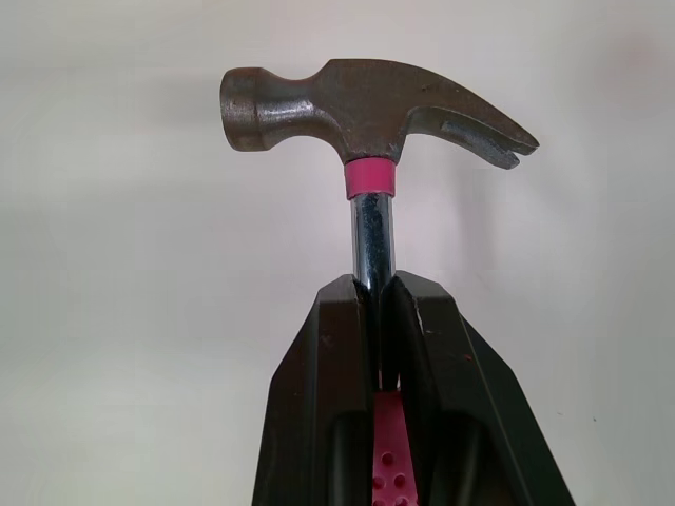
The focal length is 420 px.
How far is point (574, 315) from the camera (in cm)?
15.4
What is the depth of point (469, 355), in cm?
6.5
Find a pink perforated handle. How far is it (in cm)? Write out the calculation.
Location: (366, 174)
Opposite edges: (346, 178), (394, 176)
Span in pixels = √((394 − 346)² + (178 − 176)²) = 48 px
Real span ≈ 1.2 cm
Distance = focal length × real span / span in pixels = 420 × 1.2 / 48 = 10.5 cm
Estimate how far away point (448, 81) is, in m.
0.103
